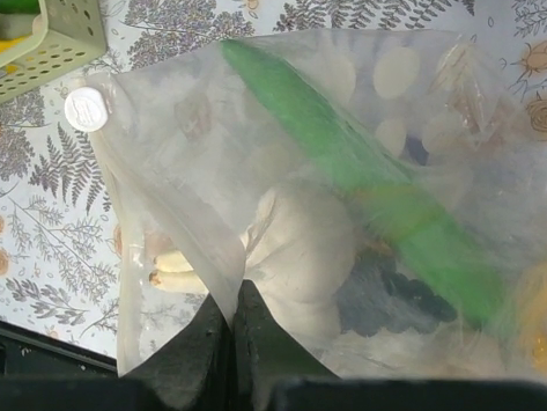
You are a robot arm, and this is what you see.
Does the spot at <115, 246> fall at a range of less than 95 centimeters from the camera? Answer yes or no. yes
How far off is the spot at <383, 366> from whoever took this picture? approx. 25.1 centimeters
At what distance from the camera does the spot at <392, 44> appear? approx. 35.8 centimeters
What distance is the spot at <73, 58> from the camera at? approx. 43.9 centimeters
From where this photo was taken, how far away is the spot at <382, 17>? approx. 36.5 centimeters
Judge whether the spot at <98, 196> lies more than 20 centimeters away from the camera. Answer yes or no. yes
